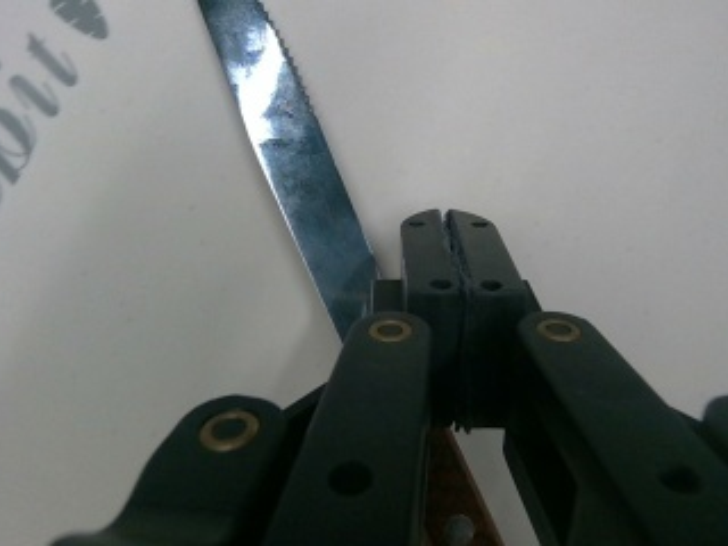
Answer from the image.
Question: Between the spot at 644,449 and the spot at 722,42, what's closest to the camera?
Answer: The spot at 644,449 is nearer.

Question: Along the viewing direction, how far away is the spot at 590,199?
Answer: The camera is 113 millimeters from the spot at 590,199.

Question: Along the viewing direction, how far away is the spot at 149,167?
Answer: 111 millimeters, roughly.

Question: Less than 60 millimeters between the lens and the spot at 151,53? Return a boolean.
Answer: false

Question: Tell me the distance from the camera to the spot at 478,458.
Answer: It's roughly 96 millimeters from the lens.

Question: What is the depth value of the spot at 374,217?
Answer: Estimated at 111 millimeters.

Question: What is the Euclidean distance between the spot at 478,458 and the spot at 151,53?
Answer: roughly 112 millimeters

